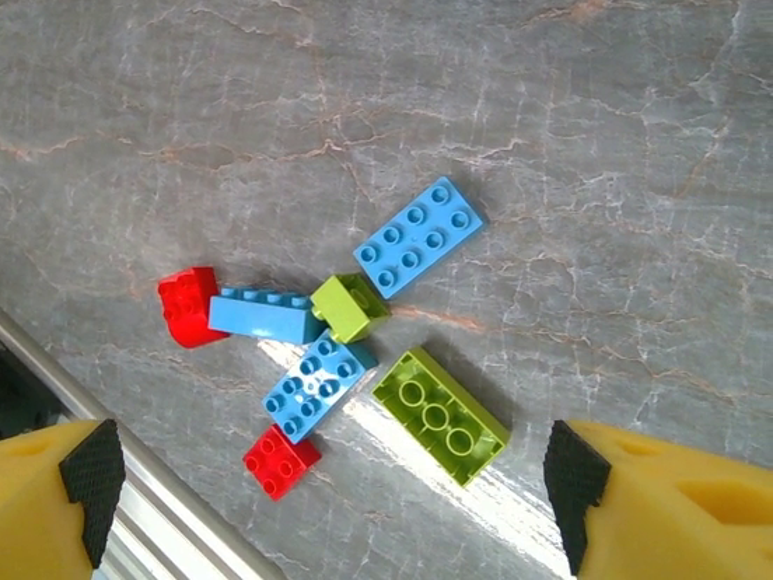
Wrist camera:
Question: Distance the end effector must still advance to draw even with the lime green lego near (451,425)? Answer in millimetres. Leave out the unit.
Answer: 135

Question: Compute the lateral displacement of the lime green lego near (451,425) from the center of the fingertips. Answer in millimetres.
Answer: right 60

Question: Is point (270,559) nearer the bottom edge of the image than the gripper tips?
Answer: yes

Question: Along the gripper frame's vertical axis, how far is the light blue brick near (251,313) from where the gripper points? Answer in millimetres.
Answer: down 99

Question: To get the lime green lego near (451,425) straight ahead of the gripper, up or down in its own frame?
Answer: down

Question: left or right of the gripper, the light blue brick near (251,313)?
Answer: left

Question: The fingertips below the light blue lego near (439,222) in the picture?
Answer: yes

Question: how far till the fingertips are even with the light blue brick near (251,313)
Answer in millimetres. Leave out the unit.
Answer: 190

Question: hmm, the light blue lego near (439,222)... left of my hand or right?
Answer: right

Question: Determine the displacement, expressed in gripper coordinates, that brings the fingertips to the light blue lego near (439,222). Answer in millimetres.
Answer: right 54, then down 40, then forward 183

